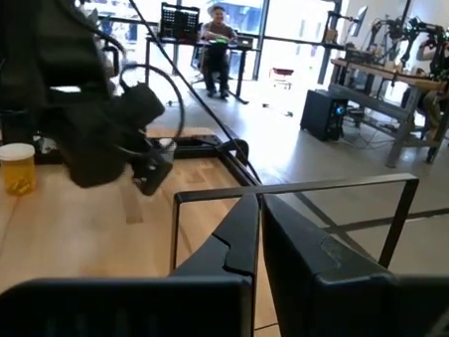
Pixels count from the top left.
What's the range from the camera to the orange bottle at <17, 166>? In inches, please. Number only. 18.2
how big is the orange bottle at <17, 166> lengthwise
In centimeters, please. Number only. 7.7
